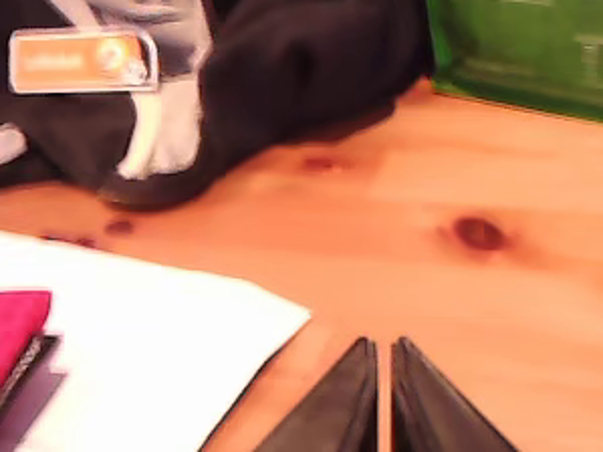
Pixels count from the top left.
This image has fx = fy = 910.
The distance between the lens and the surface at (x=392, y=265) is 39.1cm.
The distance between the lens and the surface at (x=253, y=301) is 38.5cm.
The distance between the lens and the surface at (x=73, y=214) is 46.9cm.
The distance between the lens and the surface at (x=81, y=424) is 34.4cm.
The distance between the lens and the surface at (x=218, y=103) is 47.2cm.
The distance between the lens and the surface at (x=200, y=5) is 52.0cm.
